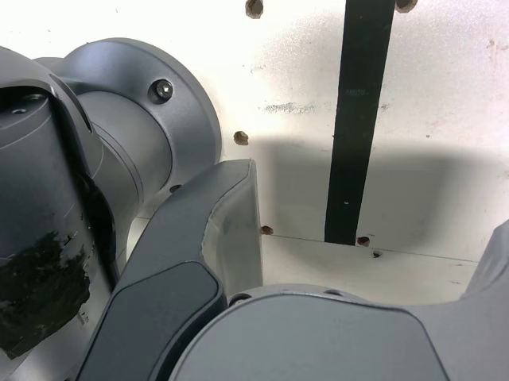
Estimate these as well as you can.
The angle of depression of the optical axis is 53 degrees.
